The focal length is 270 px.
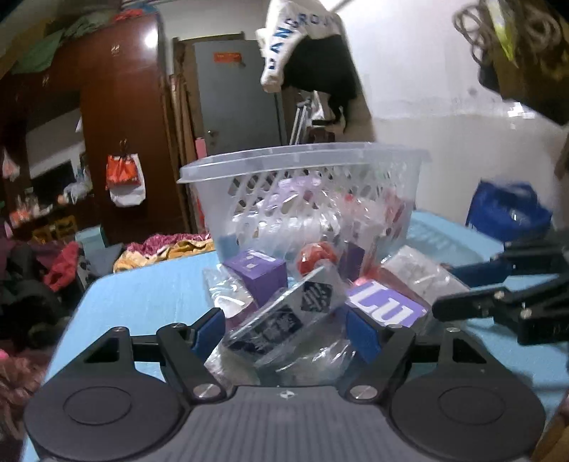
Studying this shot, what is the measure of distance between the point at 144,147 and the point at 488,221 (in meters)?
2.302

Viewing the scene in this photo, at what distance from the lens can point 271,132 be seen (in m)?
2.471

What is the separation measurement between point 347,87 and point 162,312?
129.8 cm

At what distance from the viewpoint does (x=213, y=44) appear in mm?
1912

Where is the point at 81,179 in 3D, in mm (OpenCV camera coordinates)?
(-1966, -703, 1941)

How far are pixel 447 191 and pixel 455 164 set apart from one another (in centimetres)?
11.1

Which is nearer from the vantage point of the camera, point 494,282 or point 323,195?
point 494,282

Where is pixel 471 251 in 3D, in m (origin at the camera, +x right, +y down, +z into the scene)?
(0.255, -0.001, 0.296)

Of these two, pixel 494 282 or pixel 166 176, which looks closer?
pixel 494 282

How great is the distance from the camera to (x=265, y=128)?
243.6 cm

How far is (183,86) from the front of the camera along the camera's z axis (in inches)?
83.38

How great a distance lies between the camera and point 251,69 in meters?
2.136

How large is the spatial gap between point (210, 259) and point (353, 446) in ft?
1.068

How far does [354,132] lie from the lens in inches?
50.46

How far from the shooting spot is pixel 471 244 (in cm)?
31.3

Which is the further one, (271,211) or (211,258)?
(211,258)

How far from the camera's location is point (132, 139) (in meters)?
1.808

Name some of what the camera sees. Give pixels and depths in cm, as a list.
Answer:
- grey door (235, 95): 220.0 cm
